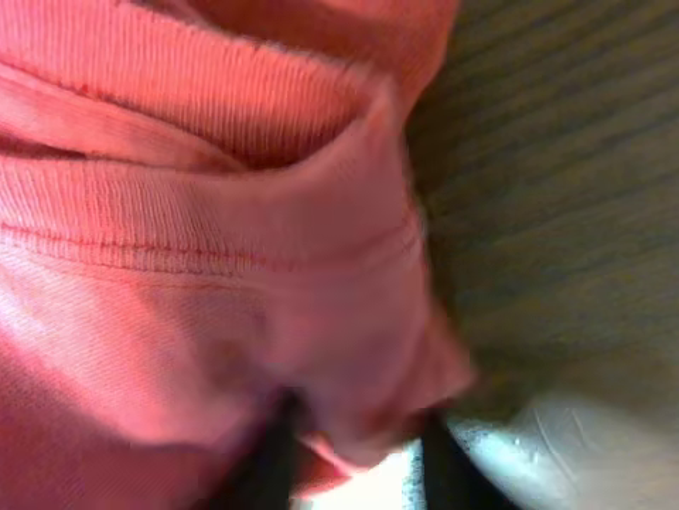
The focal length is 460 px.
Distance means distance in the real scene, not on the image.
[request] Pixel [672, 167] and pixel [583, 267]: distance?
[reply] 1.0 inches.
[request] Distance of pixel [490, 364] from the lens?
[reply] 3.9 inches.
[request] How far into the scene is pixel [583, 267], counting from the camera?
[reply] 3.6 inches.
[request] How far does the camera sit from pixel [672, 167]?
[reply] 3.4 inches.
[request] Tell me the distance from the viewpoint to pixel [577, 72].
[reply] 3.4 inches.
